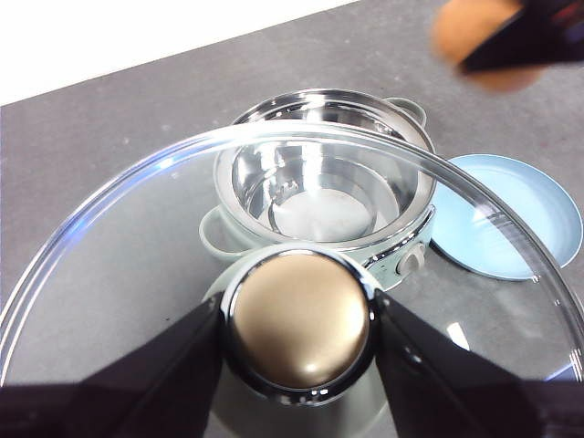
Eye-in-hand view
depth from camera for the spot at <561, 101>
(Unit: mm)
694

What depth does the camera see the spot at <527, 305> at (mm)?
479

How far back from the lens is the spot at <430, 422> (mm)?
85

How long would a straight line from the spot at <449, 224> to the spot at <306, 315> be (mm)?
482

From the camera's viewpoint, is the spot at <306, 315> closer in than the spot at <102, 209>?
yes

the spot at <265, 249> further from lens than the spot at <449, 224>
no

